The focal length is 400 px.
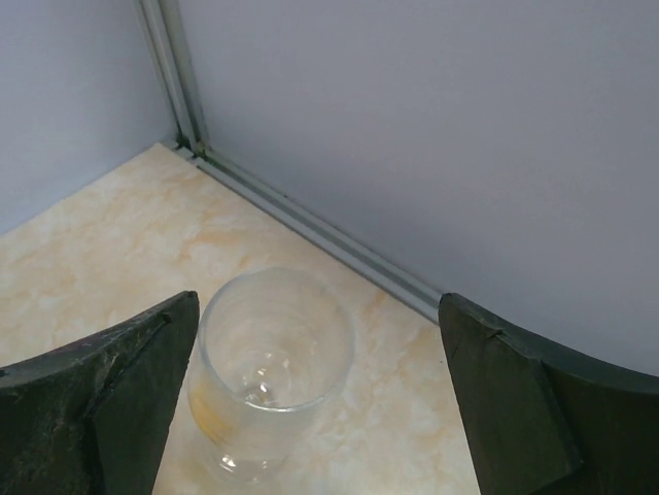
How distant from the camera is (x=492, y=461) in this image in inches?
4.18

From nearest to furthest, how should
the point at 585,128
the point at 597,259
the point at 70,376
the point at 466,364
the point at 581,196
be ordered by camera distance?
the point at 70,376 → the point at 466,364 → the point at 585,128 → the point at 581,196 → the point at 597,259

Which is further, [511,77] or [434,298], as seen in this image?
[434,298]

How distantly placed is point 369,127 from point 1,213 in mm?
372

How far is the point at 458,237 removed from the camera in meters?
0.360

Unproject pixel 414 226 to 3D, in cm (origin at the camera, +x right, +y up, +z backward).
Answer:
(8.2, 2.3, -38.8)

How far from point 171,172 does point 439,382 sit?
36.0 centimetres

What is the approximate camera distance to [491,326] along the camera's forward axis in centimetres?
11.1

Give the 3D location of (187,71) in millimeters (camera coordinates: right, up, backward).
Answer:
(-164, 207, -463)

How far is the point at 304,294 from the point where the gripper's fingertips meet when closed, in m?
0.220

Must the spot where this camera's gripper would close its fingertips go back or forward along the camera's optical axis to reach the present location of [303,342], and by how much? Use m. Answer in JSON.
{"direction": "forward", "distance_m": 0.190}

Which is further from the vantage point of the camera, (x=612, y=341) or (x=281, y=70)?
(x=281, y=70)

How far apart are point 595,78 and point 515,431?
0.213 metres

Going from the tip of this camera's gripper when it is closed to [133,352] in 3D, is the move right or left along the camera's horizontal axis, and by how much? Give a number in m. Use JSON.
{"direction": "left", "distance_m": 0.045}

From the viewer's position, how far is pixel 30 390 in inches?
2.64

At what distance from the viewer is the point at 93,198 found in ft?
1.417

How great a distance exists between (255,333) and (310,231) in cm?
13.0

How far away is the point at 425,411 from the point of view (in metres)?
0.309

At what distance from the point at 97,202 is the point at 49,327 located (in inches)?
5.81

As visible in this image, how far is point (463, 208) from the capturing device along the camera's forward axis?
33.6 centimetres

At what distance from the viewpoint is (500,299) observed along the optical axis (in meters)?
0.372

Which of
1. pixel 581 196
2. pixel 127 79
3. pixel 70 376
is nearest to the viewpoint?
pixel 70 376

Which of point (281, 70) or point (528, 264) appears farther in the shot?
point (281, 70)

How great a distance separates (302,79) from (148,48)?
19.8 cm

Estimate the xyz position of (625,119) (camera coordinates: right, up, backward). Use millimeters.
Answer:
(166, 74, -223)

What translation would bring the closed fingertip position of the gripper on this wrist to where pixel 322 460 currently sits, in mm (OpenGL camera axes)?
(-1, -129, -136)

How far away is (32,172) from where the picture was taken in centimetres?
40.6
